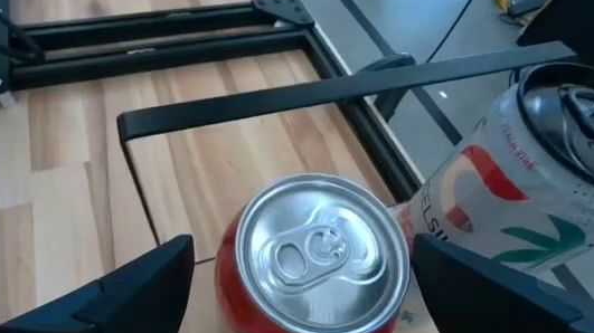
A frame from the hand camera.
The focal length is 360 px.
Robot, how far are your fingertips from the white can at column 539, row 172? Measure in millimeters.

I estimate 70mm.

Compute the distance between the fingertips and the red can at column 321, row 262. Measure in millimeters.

Looks like 6mm.

